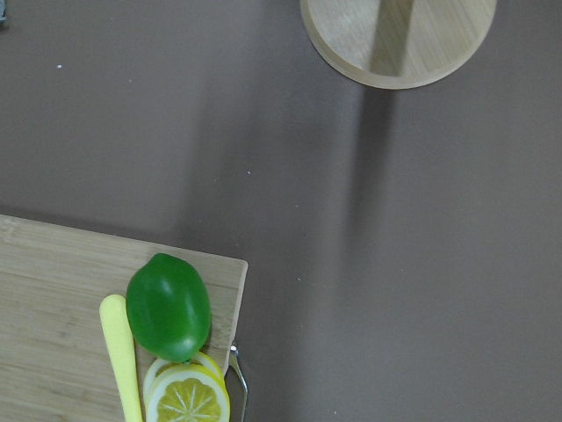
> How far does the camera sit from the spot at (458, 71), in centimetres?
31.6cm
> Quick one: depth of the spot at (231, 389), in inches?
12.2in
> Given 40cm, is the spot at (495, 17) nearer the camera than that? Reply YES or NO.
YES
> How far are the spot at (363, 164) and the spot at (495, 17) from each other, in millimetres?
156mm
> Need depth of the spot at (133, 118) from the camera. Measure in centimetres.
33.0cm
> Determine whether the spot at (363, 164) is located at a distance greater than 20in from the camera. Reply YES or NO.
NO
